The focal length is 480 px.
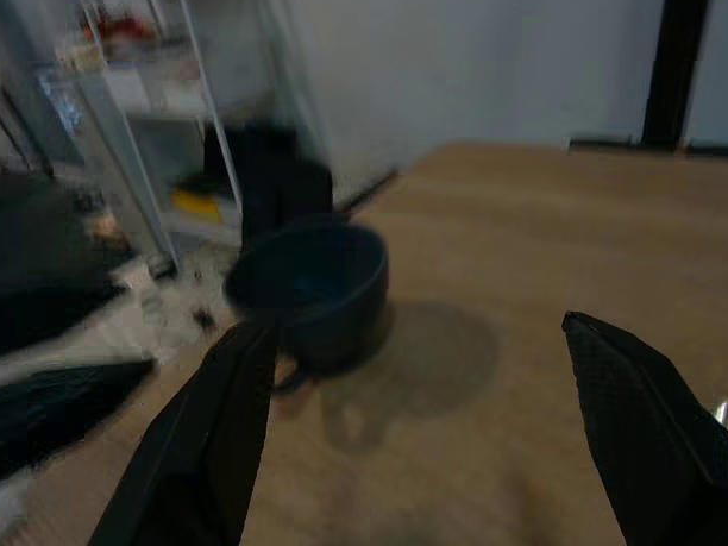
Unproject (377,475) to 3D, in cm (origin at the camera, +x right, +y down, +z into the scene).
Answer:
(0.7, 9.6, 23.1)

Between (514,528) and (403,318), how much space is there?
0.144 metres

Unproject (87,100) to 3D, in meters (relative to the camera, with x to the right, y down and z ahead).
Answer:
(-0.828, -0.517, 1.443)

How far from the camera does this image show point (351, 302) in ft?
0.803

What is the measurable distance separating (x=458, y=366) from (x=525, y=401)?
4.2cm

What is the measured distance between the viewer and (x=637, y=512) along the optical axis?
7.7 centimetres

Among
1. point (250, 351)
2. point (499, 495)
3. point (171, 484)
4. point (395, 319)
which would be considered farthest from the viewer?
point (395, 319)

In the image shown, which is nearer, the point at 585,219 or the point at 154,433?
the point at 154,433

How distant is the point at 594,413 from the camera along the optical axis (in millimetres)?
93

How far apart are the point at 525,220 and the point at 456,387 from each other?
0.593 ft

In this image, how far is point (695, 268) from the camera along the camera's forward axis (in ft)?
0.987

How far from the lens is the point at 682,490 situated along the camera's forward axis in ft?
0.215

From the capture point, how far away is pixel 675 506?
67 mm

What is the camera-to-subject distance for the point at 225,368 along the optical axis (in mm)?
81

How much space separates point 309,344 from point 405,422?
0.210 feet

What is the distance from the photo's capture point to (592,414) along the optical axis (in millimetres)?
93

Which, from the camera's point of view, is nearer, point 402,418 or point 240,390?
point 240,390

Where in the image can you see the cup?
(311, 288)
